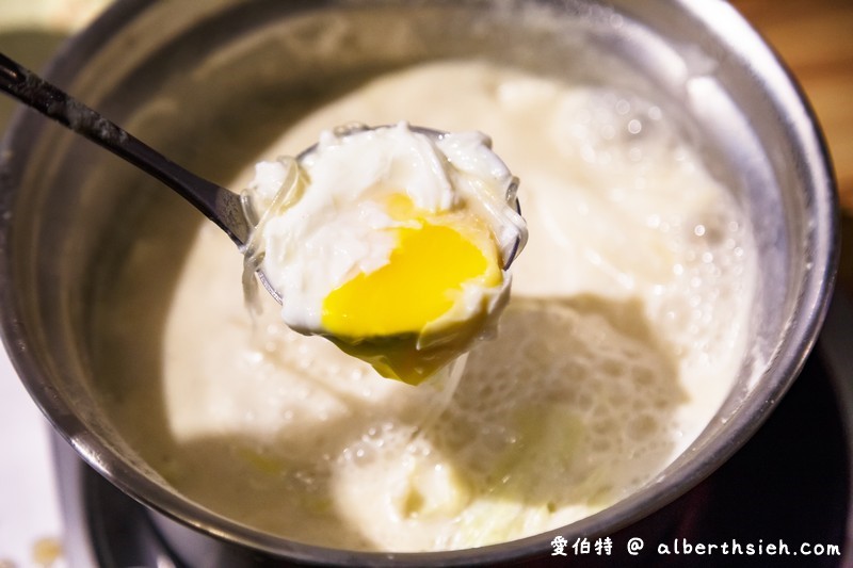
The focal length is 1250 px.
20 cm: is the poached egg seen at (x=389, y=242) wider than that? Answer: no
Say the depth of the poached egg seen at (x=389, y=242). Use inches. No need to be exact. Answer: 12 in
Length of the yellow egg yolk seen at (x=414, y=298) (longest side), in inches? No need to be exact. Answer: 2 in
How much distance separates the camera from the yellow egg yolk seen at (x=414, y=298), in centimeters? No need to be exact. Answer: 31 cm
